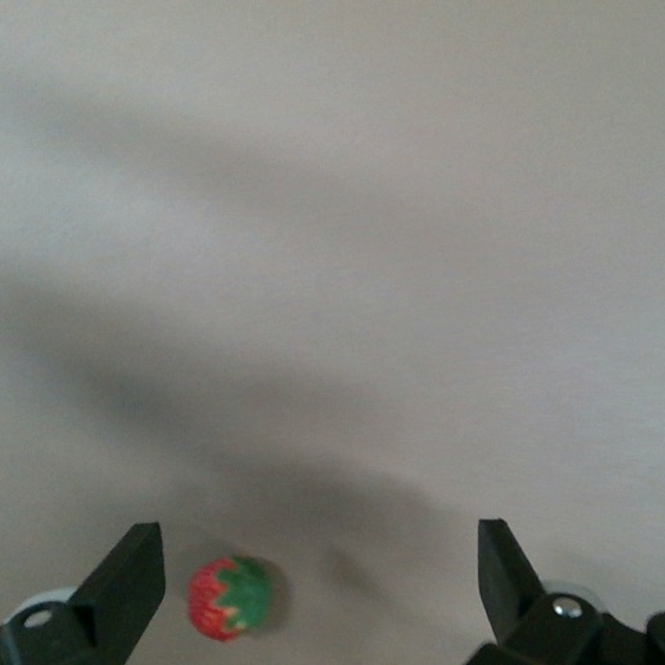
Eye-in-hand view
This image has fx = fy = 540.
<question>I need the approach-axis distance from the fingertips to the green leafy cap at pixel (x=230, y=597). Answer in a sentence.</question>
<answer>The forward offset of the green leafy cap at pixel (x=230, y=597) from the gripper's fingertips along the gripper's axis is 5 cm.</answer>
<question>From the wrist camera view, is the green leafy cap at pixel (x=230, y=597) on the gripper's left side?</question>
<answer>Yes</answer>
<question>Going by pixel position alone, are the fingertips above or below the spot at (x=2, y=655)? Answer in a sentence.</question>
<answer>The fingertips appear above the spot at (x=2, y=655) in the photo.</answer>
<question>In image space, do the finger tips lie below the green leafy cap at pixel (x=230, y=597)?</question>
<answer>No.</answer>
